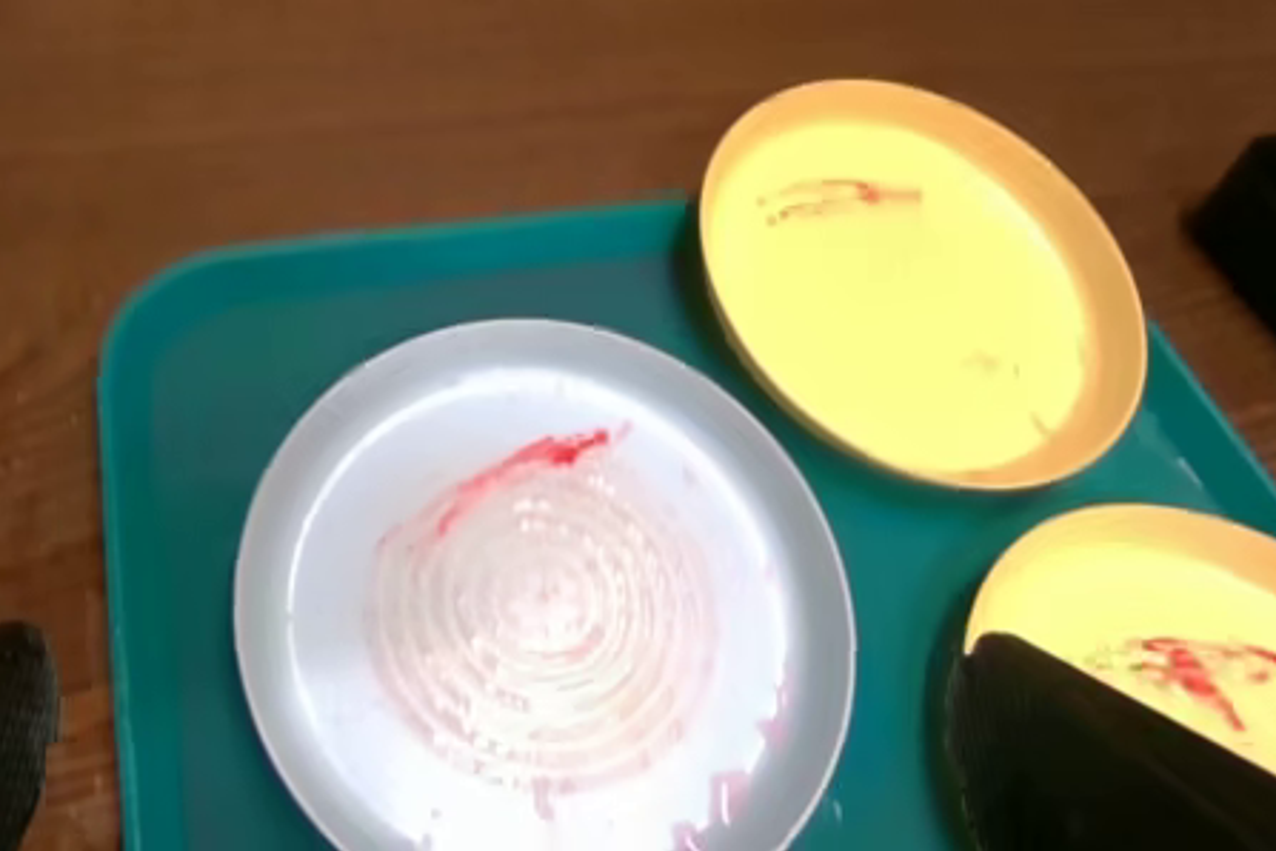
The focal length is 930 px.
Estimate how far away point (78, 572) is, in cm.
27.8
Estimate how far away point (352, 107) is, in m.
0.402
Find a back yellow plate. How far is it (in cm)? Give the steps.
Location: (923, 289)
Opposite edges: (716, 148), (1125, 421)
Apparent span = √((1125 − 716)² + (421 − 148)²) = 492 px
Actual span ≈ 18.6 cm
Distance from the camera = focal length × actual span / apparent span = 930 × 18.6 / 492 = 35.2 cm
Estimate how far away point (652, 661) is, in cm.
28.5
